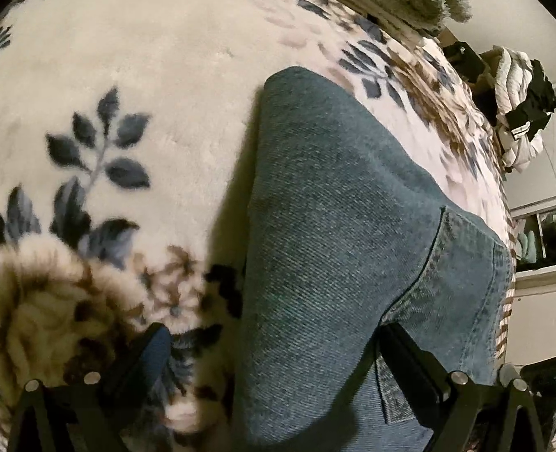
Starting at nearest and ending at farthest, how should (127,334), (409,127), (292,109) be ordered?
1. (127,334)
2. (292,109)
3. (409,127)

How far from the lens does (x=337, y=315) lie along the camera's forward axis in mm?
82

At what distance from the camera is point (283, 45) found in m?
0.13

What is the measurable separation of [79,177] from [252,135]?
71 mm

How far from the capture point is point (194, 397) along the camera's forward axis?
0.254 ft

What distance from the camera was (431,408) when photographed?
0.182 ft

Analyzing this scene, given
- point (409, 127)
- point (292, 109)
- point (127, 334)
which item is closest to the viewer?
point (127, 334)

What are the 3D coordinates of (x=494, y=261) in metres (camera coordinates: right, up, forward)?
(0.151, -0.020, 0.128)

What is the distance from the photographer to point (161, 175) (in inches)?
3.28

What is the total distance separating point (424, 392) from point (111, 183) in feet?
0.43

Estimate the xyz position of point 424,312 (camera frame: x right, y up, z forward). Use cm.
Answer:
(7.5, -4.2, 10.8)

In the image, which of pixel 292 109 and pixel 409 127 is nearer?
pixel 292 109

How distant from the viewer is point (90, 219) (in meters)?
0.07

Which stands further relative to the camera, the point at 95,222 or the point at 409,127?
the point at 409,127

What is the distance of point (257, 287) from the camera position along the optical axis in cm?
7.9

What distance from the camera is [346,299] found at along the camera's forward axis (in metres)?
0.09

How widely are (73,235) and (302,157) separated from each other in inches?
3.34

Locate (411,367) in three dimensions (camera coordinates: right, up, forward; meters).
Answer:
(0.049, -0.050, 0.072)

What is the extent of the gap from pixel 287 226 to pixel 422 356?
0.231 feet

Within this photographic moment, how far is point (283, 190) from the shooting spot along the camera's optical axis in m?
0.09

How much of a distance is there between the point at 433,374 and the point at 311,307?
0.168ft

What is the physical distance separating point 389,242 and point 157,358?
9.8 cm
